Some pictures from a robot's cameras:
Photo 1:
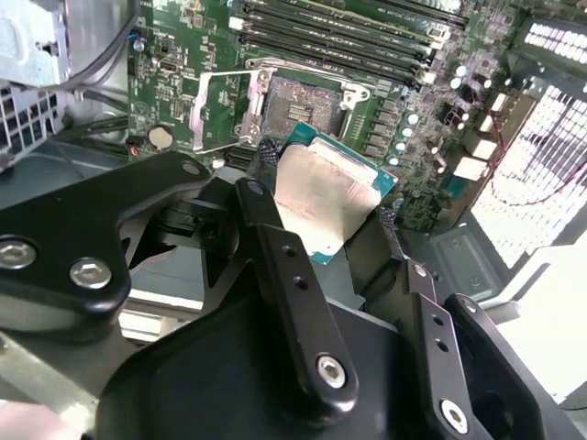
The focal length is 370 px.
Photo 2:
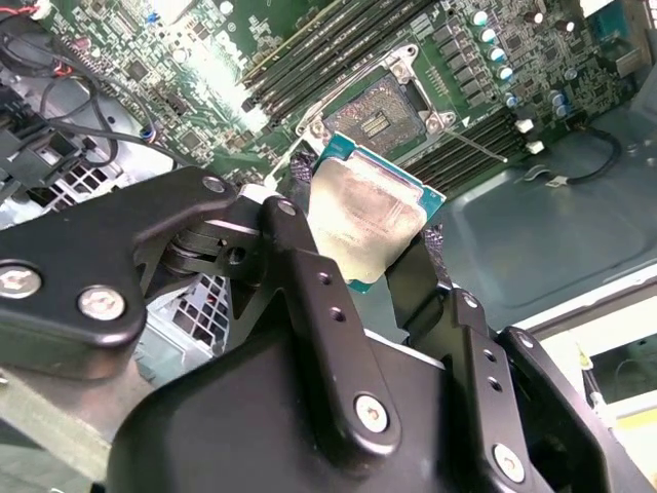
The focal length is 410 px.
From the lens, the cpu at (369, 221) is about 14.3 centimetres away.
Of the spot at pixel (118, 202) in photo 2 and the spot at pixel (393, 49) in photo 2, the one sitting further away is the spot at pixel (393, 49) in photo 2.
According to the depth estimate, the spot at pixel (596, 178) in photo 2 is 26.0 centimetres from the camera.
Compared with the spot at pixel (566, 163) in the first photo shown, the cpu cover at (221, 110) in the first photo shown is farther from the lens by 8.0 centimetres.
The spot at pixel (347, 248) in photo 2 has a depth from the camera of 15.0 centimetres.
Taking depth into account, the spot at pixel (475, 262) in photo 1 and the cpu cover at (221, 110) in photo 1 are 23.8 centimetres apart.
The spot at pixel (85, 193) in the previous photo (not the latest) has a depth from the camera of 7.7 centimetres.
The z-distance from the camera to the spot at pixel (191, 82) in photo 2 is 28.8 centimetres.
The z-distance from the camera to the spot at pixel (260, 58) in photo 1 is 28.2 centimetres.
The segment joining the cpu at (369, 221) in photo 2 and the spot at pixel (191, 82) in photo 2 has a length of 21.2 centimetres.
